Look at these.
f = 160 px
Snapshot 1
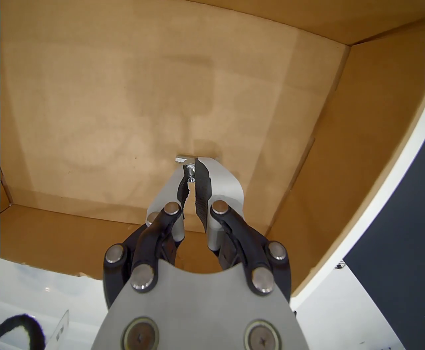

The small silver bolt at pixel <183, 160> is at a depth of 142 mm.
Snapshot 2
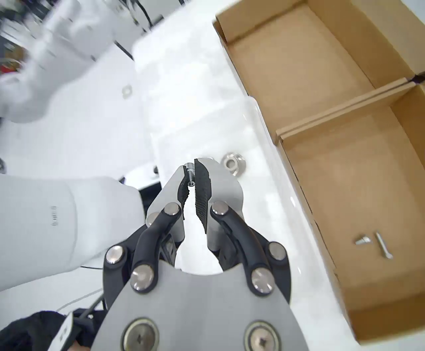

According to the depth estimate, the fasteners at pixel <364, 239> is 238 mm from the camera.
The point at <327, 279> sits 259 mm from the camera.
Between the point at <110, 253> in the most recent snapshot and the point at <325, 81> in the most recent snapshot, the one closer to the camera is the point at <110, 253> in the most recent snapshot.
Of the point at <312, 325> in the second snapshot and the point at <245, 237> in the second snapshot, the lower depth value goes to the point at <245, 237> in the second snapshot.
